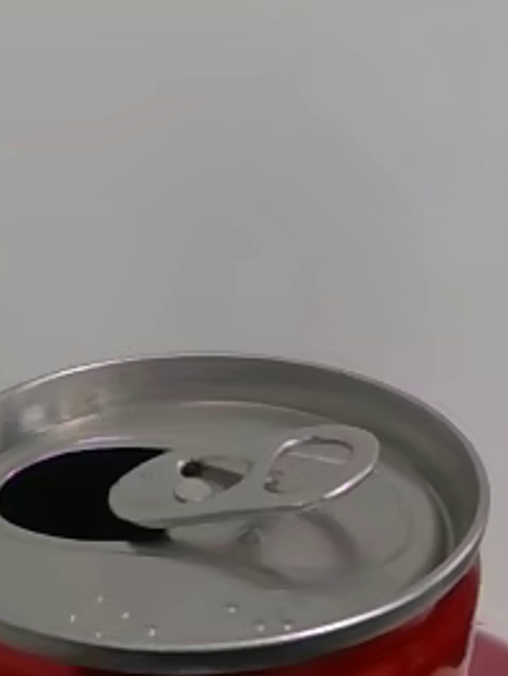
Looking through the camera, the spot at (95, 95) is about 312 millimeters away.
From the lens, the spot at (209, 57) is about 336 millimeters away.
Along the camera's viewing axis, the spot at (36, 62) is 297 millimeters out.
